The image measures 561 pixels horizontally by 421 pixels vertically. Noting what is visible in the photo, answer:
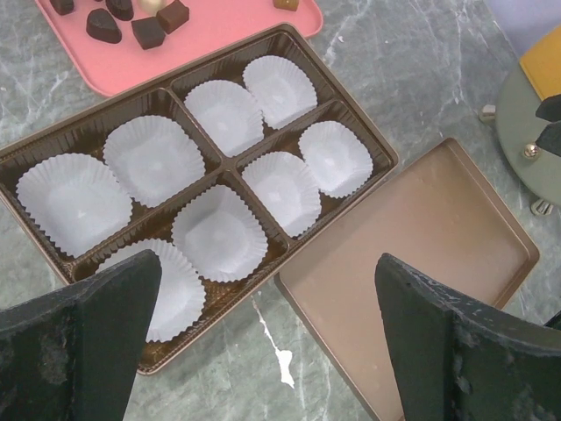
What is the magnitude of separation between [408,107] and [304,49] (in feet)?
0.596

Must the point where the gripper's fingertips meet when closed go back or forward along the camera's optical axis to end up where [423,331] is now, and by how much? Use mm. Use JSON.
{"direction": "back", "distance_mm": 53}

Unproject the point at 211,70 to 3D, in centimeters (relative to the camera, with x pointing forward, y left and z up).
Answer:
(38.3, 7.0, 14.2)

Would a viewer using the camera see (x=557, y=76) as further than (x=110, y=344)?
Yes

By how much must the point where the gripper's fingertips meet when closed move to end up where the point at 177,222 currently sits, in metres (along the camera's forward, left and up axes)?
(0.186, 0.085, 0.008)

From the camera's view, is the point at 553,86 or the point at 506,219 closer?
the point at 553,86

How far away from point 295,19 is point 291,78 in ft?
0.340

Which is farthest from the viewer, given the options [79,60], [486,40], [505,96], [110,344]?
[486,40]

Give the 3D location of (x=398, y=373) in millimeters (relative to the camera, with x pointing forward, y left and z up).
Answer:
(118, -37, -51)

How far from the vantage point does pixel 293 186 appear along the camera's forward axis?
403 mm

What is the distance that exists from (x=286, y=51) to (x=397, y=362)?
385 millimetres

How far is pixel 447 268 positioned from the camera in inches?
17.70

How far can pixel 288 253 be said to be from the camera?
335 millimetres

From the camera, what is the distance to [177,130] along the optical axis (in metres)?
0.364

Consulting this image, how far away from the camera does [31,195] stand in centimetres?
29.9

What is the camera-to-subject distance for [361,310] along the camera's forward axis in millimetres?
395

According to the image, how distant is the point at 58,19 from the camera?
37.7 cm

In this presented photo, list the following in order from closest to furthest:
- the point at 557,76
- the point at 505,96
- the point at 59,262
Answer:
1. the point at 59,262
2. the point at 557,76
3. the point at 505,96

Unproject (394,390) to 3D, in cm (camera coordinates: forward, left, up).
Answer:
(37.9, -11.5, -18.2)

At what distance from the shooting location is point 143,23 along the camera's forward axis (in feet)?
1.281

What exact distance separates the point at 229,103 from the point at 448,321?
1.184 ft

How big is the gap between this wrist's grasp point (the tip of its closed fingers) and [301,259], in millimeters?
243

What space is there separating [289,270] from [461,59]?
0.452 metres

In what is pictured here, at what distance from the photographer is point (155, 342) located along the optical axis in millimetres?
299

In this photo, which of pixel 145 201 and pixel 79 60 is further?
pixel 79 60

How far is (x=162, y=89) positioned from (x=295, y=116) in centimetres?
14.9

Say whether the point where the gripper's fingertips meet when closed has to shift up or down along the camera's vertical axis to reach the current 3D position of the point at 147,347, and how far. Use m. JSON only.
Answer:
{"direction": "down", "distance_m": 0.089}
